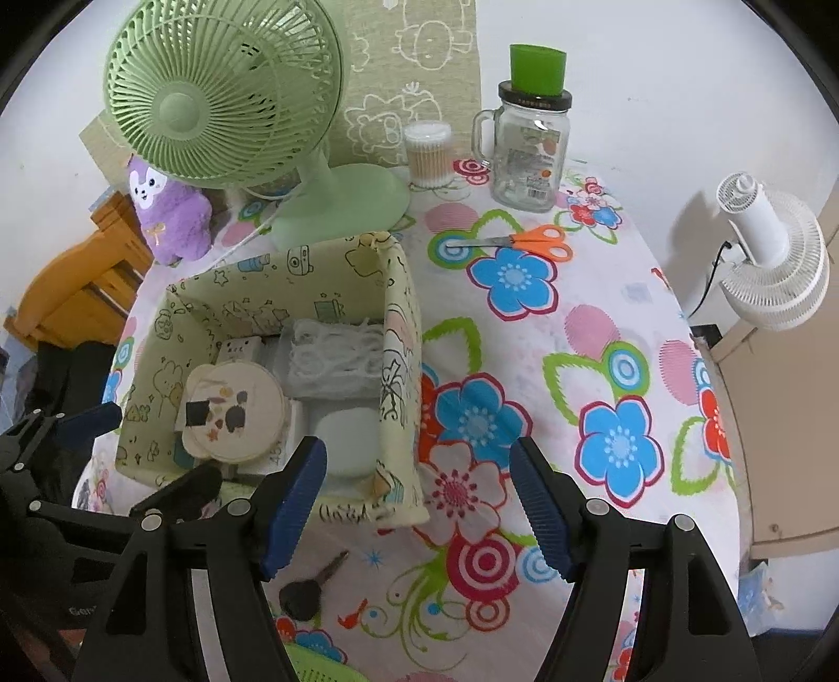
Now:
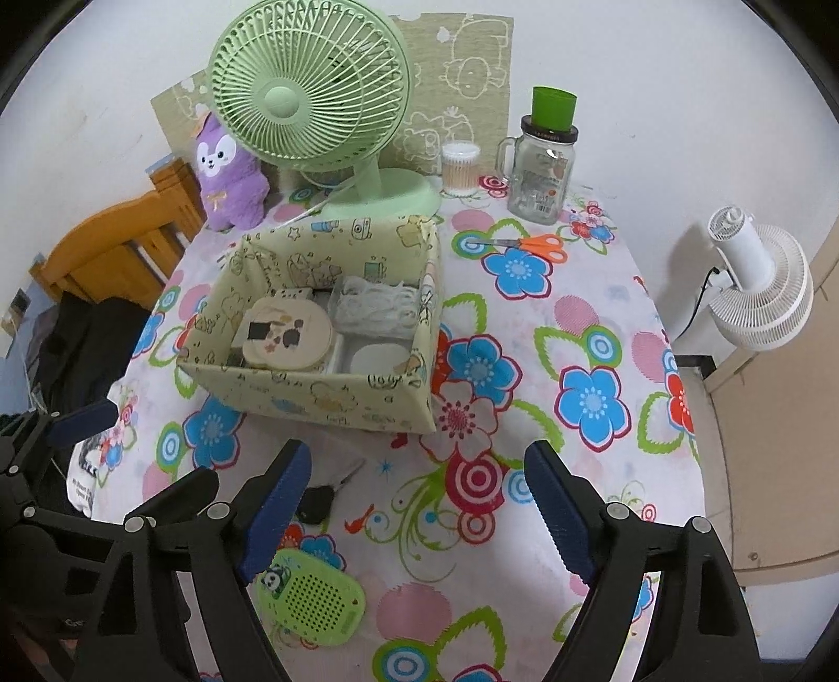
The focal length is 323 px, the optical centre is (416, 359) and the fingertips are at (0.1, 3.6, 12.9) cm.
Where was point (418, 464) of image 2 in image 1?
[413, 551]
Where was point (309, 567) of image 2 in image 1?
[308, 662]
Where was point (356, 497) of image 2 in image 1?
[346, 591]
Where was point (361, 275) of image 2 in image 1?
[313, 317]
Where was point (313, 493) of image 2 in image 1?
[298, 587]
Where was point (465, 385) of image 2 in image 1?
[462, 448]
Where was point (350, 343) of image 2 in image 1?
[310, 411]
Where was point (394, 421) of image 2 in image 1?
[368, 519]
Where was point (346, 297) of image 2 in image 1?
[298, 348]
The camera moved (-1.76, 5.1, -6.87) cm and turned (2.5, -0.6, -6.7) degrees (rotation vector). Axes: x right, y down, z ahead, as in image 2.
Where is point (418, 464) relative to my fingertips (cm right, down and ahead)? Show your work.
In image 1: (413, 551)
Lens distortion: too large to triangulate
Estimated depth ≈ 25.1 cm
Right of the camera ≈ 0.2 cm
Down from the camera ≈ 8.4 cm
Offset = (right, down, depth) - fingertips = (0.2, 8.4, 25.1) - (0.1, 3.6, 12.9) = (0.1, 4.8, 12.2) cm
Is that point where the fingertips would close? no
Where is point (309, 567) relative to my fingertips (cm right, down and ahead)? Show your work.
In image 1: (308, 662)
Lens distortion: too large to triangulate
Estimated depth ≈ 20.5 cm
Right of the camera ≈ -8.4 cm
Down from the camera ≈ 16.3 cm
Offset = (right, down, depth) - fingertips = (-8.4, 16.3, 20.5) - (0.1, 3.6, 12.9) = (-8.5, 12.7, 7.6) cm
Is that point where the fingertips would close? no
